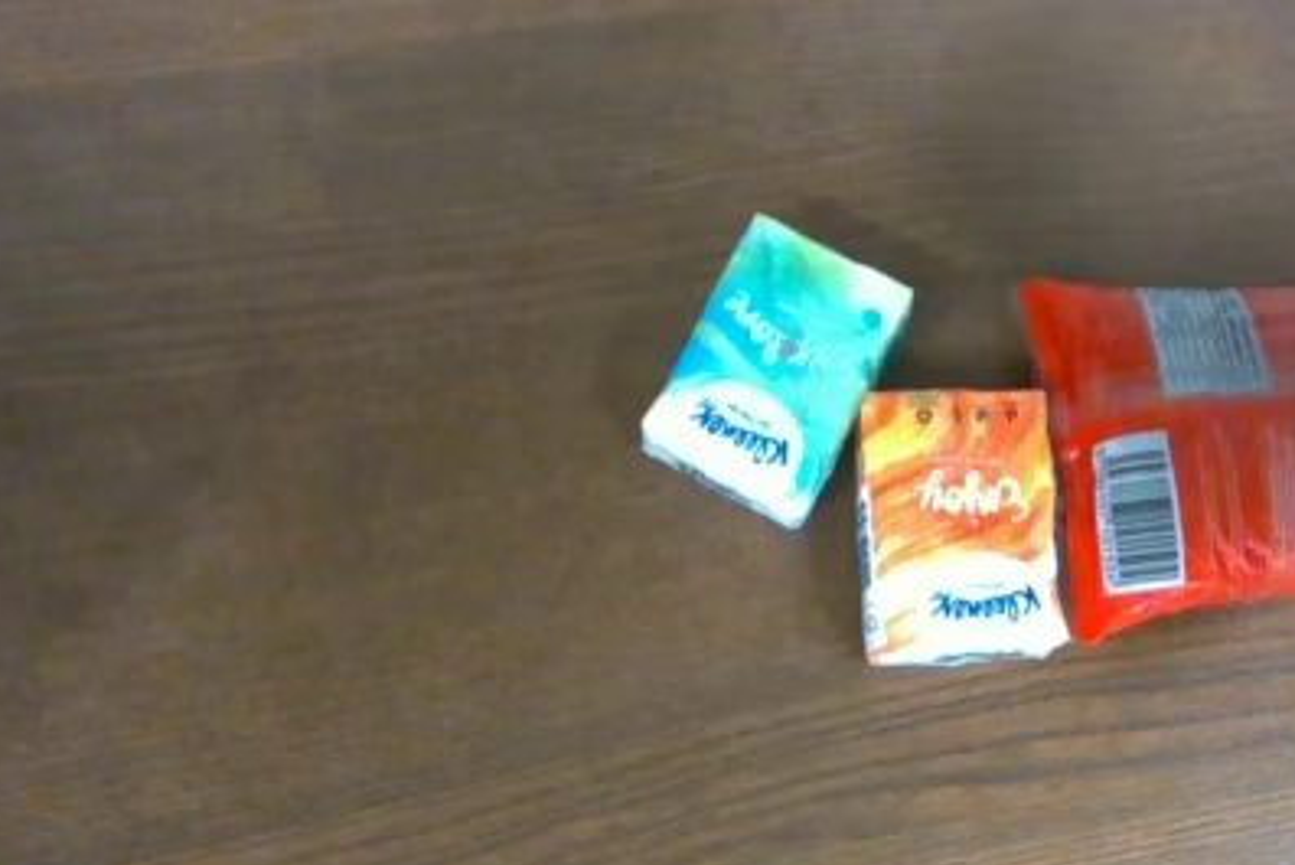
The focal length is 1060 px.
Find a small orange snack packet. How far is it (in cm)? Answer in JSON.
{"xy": [957, 458], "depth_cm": 29.5}
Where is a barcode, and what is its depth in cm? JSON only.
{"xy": [1136, 478], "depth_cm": 29.3}
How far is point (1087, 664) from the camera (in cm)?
31.5
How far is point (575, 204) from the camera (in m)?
0.337
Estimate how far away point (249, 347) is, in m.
0.318
